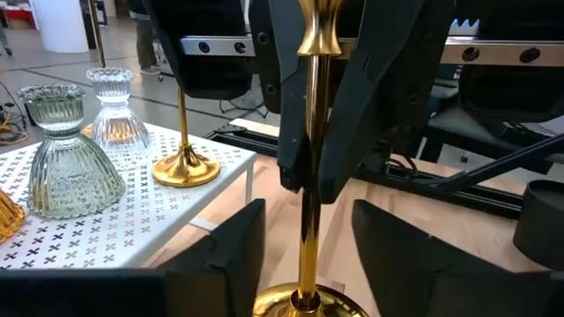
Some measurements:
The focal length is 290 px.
- Depth-wise, how much farther is pixel [97, 217] than pixel [471, 93], in cm?
- 10.2 centimeters
- Pixel [364, 106] and pixel [41, 202]: which of them is farther from the lens?
- pixel [41, 202]
- I need the actual distance from pixel [97, 217] to pixel [364, 106], not the on-screen one. Answer in cm.
- 22.5 centimeters
- Camera-to-pixel [265, 20] range, in cm?
- 12.5 centimeters
- In terms of distance from the camera, does pixel [357, 121] exceed pixel [244, 63]? True or false?
- false
- Find the distance between pixel [357, 121] and pixel [265, 20]. Answer in cm.
- 6.7 centimeters
